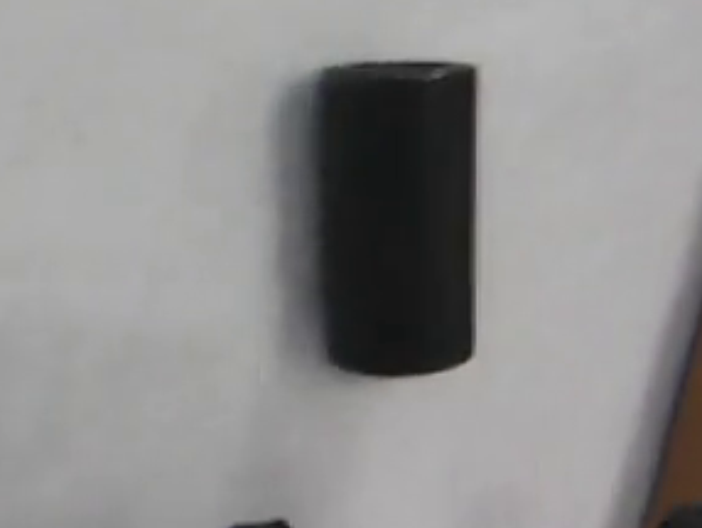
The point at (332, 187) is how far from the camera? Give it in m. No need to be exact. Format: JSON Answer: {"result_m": 0.13}
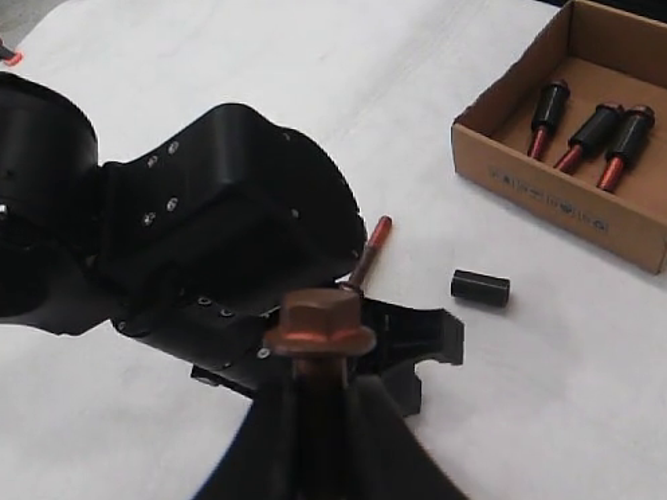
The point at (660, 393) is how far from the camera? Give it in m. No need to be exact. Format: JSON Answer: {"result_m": 0.35}
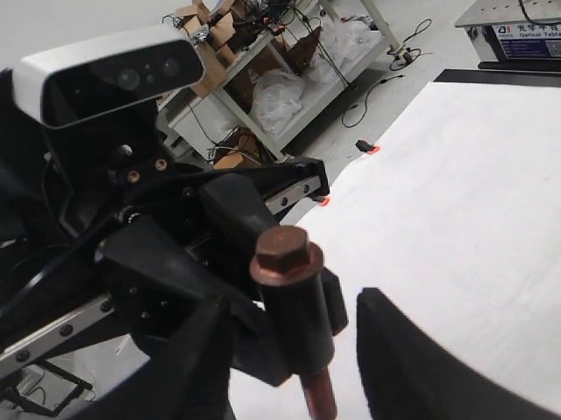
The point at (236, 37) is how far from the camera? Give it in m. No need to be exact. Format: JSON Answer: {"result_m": 2.19}
